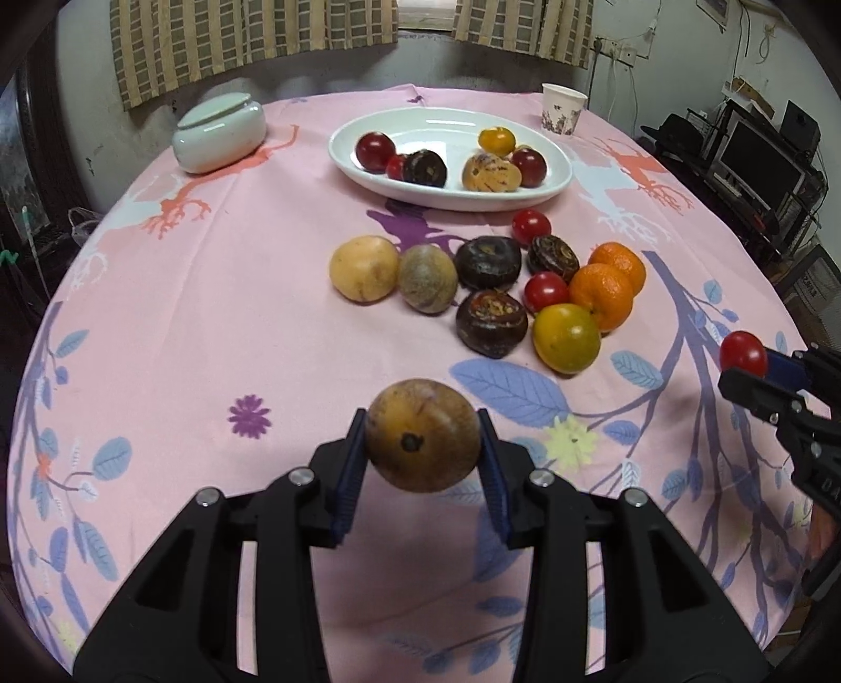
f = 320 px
If a bug swapped left and right in a detector, which object would it wrongly call the right one, the yellow-green fruit near (421, 427) or the paper cup near (562, 103)?
Answer: the yellow-green fruit
If the camera image were flipped horizontally, on which side of the yellow-green fruit near (421, 427) would the paper cup near (562, 103) appear, left or right?
Answer: left
Which wording, farther from or closer to, turns 'the red tomato near (544, 290) is ___ the lens than the paper cup near (562, 103)' into a correct statement?
Answer: closer to
Switching sharp focus from the yellow tomato near (498, 141) to the red tomato near (544, 290), should the focus distance move nearer or farther?
Answer: nearer
